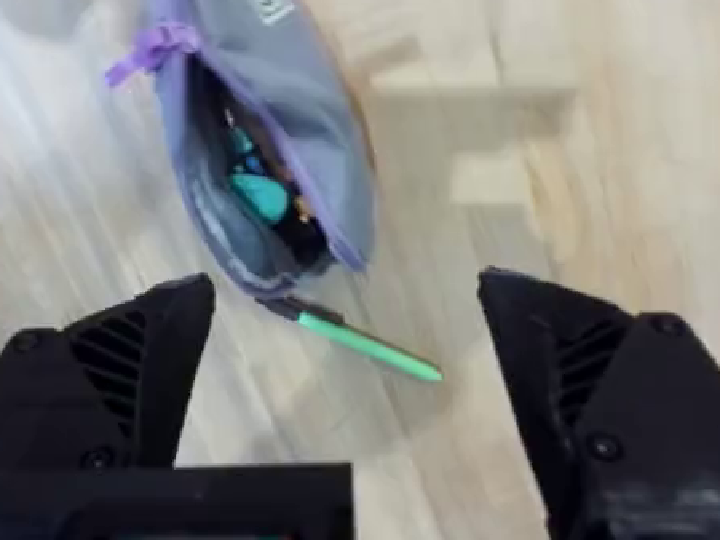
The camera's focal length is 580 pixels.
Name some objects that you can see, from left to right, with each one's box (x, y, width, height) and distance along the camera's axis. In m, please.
1. teal object: [230, 173, 61, 52]; 0.354 m
2. teal object: [230, 126, 25, 29]; 0.354 m
3. green pen: [259, 297, 185, 85]; 0.411 m
4. teal object: [297, 312, 147, 70]; 0.418 m

